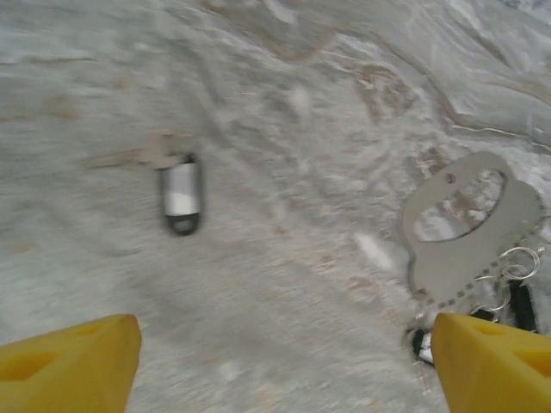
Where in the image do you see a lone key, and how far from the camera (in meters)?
(181,198), 0.190 meters

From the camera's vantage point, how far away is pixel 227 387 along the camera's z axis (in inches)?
7.02

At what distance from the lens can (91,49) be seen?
19.3 cm

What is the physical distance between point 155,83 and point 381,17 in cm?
18.6

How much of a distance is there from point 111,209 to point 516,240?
28.7 cm

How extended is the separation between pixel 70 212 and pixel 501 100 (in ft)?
1.10

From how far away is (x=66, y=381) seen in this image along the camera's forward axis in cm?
6.3

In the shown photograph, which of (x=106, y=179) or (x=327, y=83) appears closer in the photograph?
(x=106, y=179)

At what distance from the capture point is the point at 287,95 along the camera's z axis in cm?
22.6

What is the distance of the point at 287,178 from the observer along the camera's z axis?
0.700 feet

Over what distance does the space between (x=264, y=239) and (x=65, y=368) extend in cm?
14.1

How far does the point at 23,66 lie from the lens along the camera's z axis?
0.18m

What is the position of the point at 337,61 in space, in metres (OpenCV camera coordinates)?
(0.042, -0.106, 0.244)

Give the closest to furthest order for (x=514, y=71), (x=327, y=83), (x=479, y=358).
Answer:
1. (x=479, y=358)
2. (x=327, y=83)
3. (x=514, y=71)

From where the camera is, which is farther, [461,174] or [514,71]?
[514,71]

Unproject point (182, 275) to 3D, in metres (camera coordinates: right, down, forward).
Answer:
(-0.052, 0.037, 0.183)

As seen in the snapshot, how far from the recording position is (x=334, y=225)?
21.6cm

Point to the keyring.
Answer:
(516, 258)

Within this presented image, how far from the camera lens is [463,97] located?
0.28m
